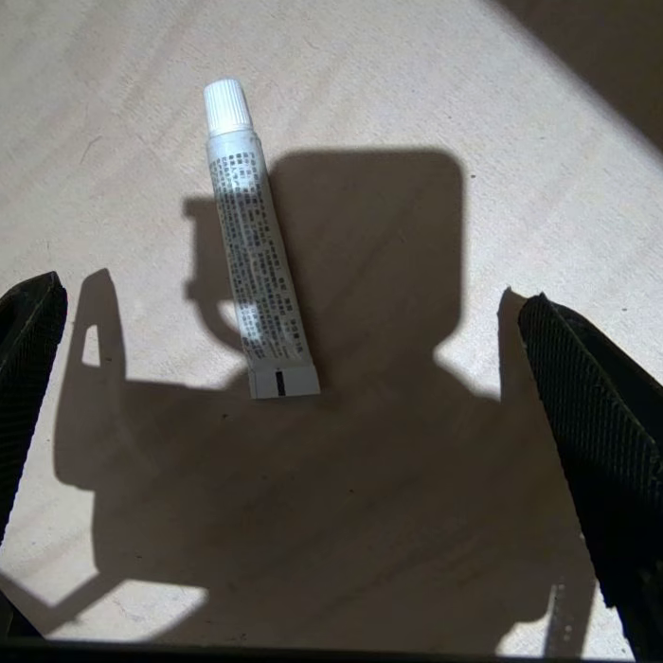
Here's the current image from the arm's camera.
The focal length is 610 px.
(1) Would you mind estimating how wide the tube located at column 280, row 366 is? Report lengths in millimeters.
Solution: 13 mm
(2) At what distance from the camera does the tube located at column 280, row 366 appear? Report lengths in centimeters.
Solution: 14.7 cm
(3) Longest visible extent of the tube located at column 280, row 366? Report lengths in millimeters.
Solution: 77 mm
